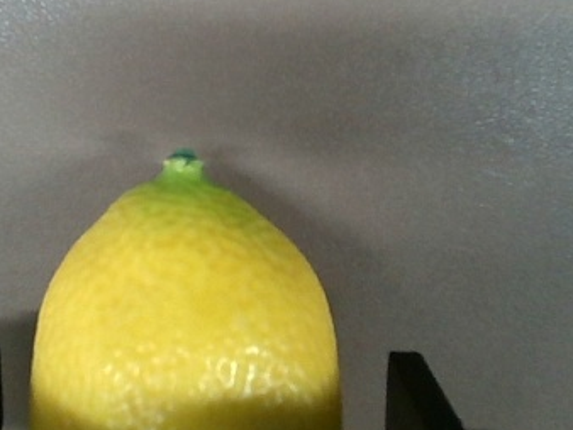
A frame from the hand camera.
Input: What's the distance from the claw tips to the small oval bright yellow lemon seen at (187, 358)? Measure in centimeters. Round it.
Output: 6 centimetres
